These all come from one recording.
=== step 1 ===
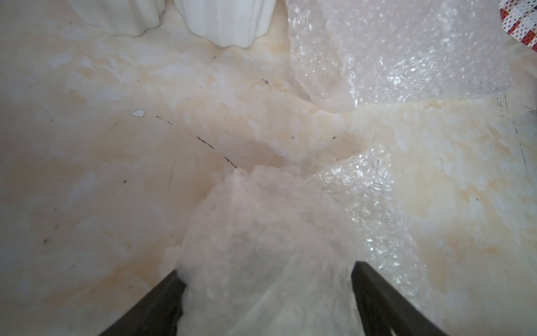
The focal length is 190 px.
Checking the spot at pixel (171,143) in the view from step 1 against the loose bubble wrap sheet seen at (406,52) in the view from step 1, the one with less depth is the spot at pixel (171,143) in the view from step 1.
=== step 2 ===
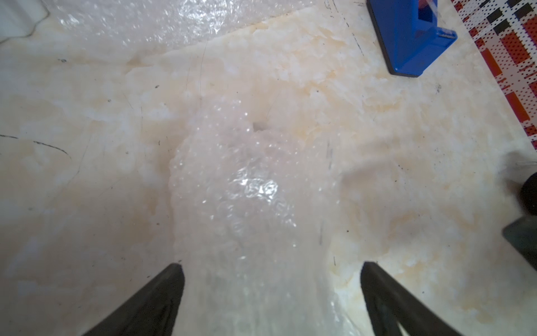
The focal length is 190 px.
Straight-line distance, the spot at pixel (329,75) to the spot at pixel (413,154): 16 centimetres.
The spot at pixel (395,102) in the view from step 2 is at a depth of 28 centimetres.
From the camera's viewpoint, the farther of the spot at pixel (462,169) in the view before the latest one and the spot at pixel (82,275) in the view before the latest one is the spot at pixel (462,169) in the view before the latest one.
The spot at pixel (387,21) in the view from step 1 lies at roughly 13 centimetres from the camera.
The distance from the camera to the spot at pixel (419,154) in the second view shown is 27 centimetres.
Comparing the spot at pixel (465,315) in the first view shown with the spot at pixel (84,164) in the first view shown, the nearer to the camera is the spot at pixel (84,164) in the first view shown.
